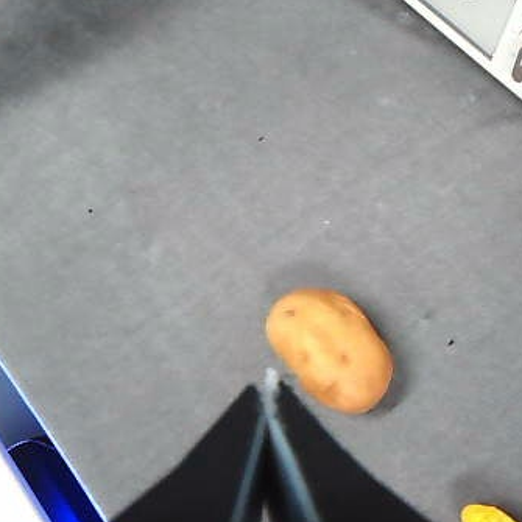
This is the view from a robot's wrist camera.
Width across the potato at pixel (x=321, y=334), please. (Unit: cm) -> approx. 5.8 cm
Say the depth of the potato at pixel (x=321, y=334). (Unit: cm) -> approx. 44.0 cm
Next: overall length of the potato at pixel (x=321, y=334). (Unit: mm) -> approx. 89 mm
